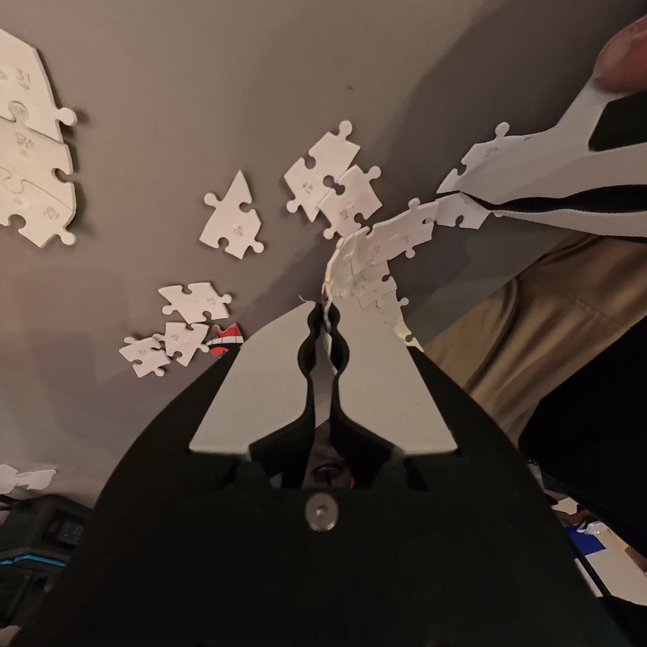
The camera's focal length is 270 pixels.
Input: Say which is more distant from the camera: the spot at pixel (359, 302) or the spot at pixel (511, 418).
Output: spot at pixel (511, 418)
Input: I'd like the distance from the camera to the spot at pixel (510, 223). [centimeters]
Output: 17.0
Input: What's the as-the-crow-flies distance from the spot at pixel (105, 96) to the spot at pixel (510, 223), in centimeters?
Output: 21.3
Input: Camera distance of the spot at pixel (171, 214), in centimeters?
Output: 13.4
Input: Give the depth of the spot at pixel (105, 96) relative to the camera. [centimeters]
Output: 10.4
